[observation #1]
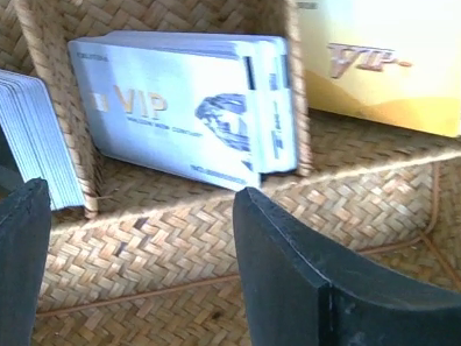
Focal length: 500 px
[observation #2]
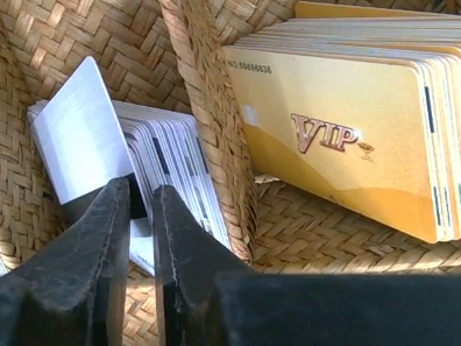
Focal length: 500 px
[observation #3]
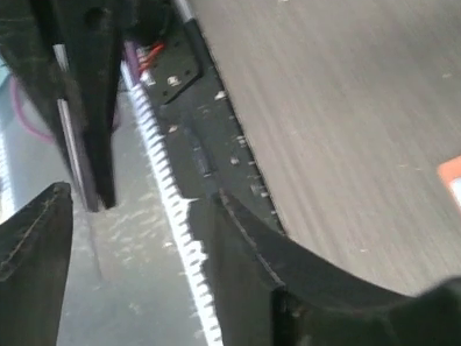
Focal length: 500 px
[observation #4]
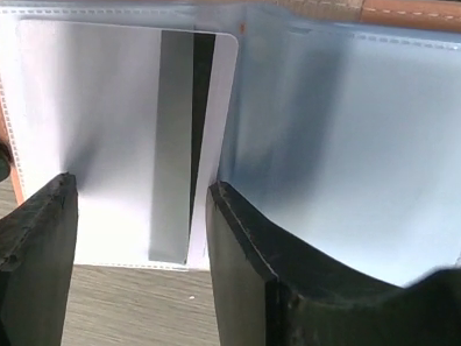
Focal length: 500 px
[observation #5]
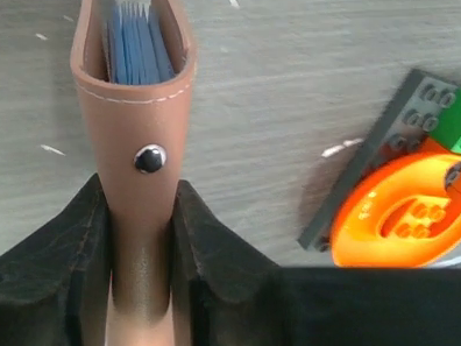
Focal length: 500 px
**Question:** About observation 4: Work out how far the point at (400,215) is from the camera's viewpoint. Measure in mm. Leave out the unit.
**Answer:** 145

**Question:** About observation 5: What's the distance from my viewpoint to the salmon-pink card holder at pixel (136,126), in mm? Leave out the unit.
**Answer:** 100

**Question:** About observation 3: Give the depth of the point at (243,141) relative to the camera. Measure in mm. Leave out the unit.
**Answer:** 501

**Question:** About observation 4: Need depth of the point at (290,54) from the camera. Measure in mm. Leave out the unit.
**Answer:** 121

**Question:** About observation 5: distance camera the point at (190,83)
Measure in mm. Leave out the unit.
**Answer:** 104

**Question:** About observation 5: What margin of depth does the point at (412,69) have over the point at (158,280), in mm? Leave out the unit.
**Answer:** 159

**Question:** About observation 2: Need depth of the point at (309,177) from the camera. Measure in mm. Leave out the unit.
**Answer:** 188

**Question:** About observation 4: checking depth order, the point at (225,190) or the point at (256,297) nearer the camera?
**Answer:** point at (256,297)

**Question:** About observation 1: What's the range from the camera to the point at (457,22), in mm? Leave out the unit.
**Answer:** 177

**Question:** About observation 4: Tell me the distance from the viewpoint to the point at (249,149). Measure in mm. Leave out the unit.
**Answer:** 141

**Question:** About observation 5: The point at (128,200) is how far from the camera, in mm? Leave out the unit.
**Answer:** 112

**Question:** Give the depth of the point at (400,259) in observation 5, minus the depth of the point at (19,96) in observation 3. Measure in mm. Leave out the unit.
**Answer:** -460

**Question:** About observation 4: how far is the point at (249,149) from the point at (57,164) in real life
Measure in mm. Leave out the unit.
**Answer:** 59

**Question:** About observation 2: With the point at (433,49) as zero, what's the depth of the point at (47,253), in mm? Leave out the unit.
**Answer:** -45

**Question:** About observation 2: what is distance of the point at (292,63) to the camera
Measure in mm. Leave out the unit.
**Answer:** 163

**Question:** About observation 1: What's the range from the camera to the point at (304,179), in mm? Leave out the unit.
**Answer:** 204

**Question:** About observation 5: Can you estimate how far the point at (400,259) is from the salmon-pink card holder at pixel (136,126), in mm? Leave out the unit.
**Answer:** 296

